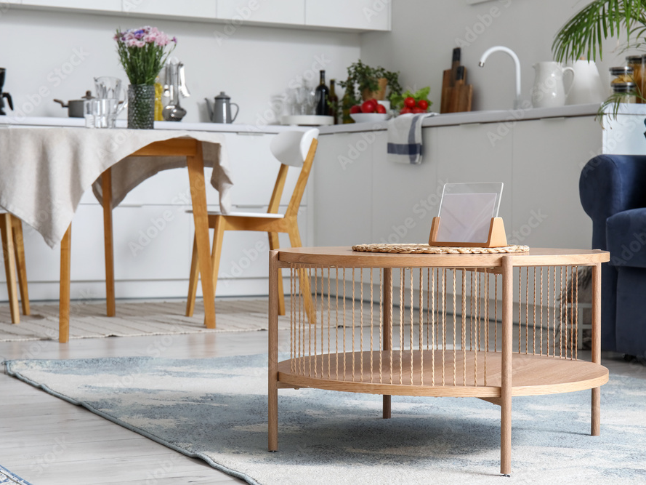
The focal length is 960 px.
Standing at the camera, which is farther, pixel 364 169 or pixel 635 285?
pixel 364 169

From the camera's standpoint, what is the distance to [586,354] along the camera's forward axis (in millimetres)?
3290

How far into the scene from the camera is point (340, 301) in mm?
5382

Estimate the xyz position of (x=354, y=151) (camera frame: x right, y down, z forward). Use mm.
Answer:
(172, -499, 5257)

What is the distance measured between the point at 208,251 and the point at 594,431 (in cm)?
215

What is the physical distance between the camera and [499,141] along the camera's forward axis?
417 cm

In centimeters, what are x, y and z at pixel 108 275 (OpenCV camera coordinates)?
(-99, 15, 442)

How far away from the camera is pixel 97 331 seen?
387cm

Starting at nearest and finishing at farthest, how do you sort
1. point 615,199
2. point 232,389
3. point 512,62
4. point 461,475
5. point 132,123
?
point 461,475 < point 232,389 < point 615,199 < point 132,123 < point 512,62

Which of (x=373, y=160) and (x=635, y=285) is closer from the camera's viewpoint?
(x=635, y=285)

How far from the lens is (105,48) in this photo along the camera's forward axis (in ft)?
18.2

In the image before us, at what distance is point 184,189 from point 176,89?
646 millimetres

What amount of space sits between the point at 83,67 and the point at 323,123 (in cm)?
143

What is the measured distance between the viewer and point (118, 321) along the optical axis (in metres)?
4.20

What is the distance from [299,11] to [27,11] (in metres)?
1.55

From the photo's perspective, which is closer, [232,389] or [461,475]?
[461,475]

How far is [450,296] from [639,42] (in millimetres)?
1448

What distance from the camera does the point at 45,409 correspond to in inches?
92.8

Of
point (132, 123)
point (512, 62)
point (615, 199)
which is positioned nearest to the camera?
point (615, 199)

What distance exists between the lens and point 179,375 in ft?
9.28

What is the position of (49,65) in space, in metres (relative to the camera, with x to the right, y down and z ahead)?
(-1.54, -1.00, 5.42)

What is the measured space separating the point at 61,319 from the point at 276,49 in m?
2.95

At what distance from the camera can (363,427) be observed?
2163mm
